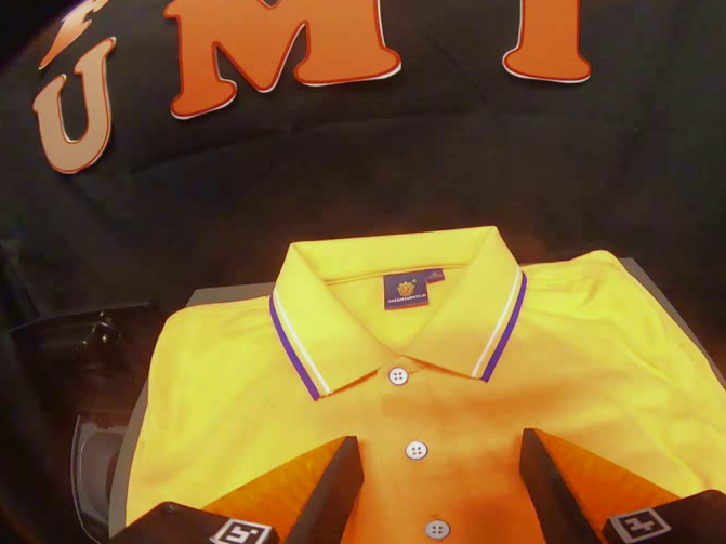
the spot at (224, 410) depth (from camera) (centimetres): 17.8
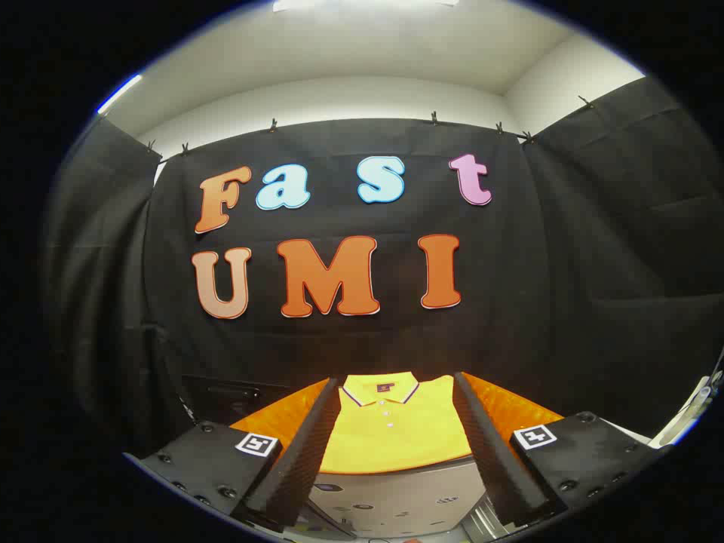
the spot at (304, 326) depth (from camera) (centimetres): 89.9
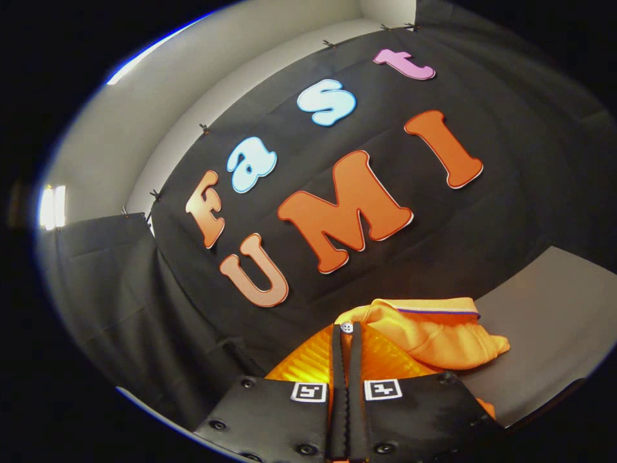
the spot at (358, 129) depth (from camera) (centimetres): 65.1
